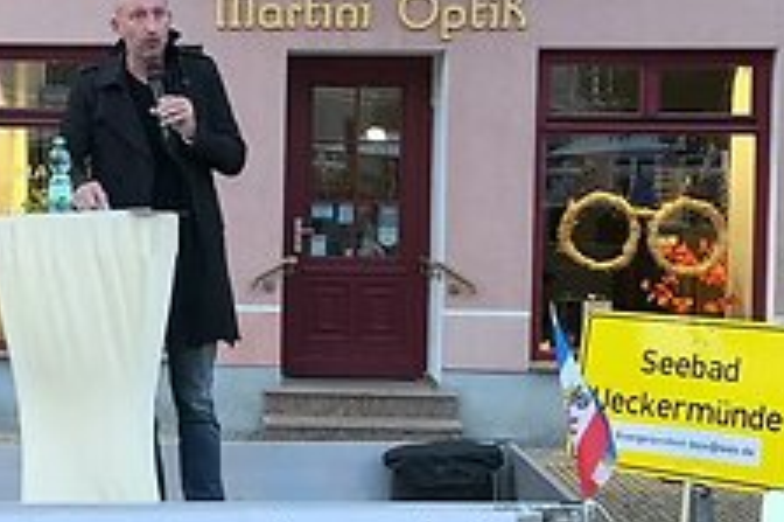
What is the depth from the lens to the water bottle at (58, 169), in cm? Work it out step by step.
Edges: (61, 135), (58, 213)
Real size across the line of sight: about 26.3 cm
Apparent size = sqrt((61 - 58)^2 + (213 - 135)^2) = 78 px
Focal length: about 1980 px
Depth = focal length * real size / apparent size = 1980 * 26.3 / 78 = 667.6 cm
